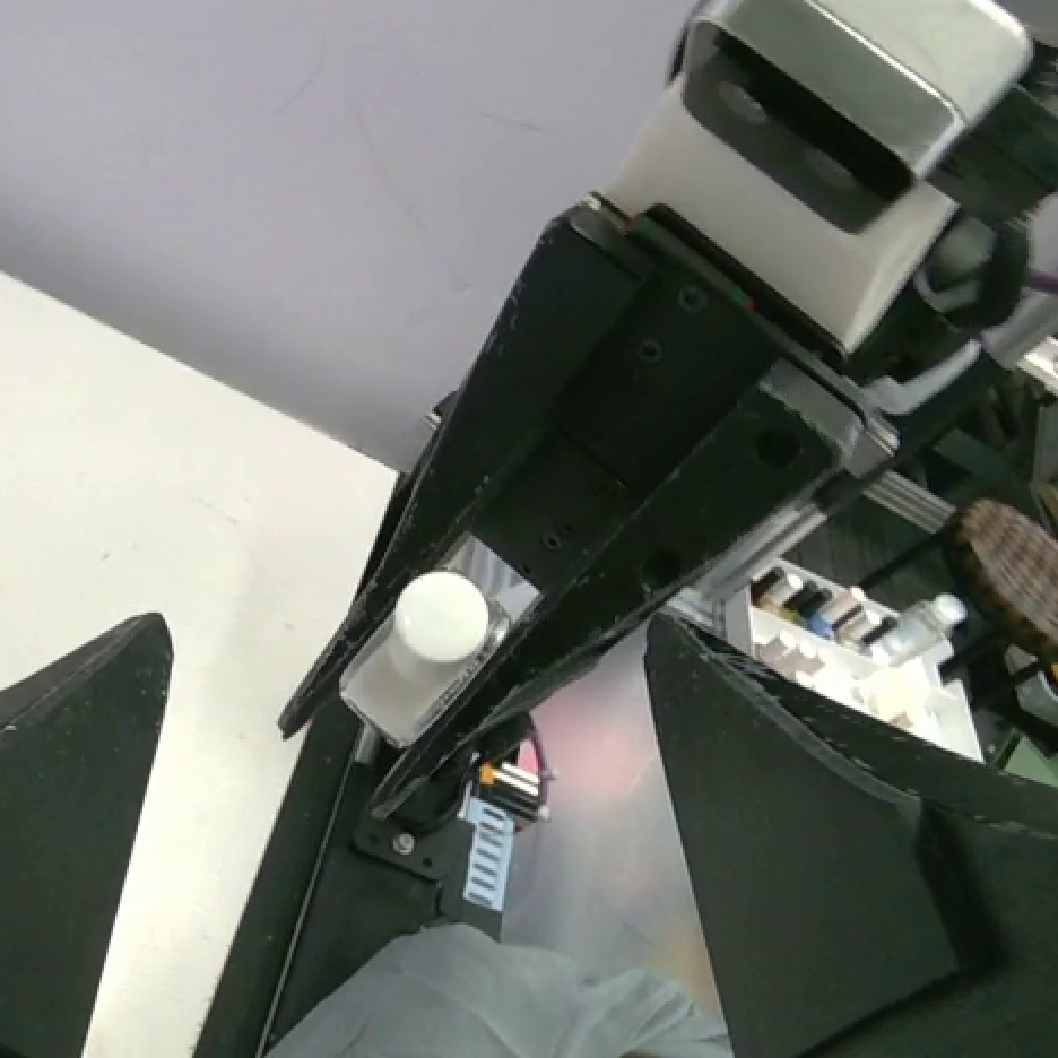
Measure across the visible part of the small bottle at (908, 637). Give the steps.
Actual size ~ 9.0 cm
Edges: (879, 659), (959, 599)
Apparent size = sqrt((959 - 879)**2 + (659 - 599)**2) = 100 px
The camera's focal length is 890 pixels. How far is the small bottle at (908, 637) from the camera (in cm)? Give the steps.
Depth = focal length * actual size / apparent size = 890 * 9.0 / 100 = 80.1 cm
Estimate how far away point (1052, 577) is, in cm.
150.7
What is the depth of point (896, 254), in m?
0.164
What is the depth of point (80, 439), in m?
0.694
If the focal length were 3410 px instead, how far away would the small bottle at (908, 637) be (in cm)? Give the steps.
Depth = focal length * actual size / apparent size = 3410 * 9.0 / 100 = 306.9 cm
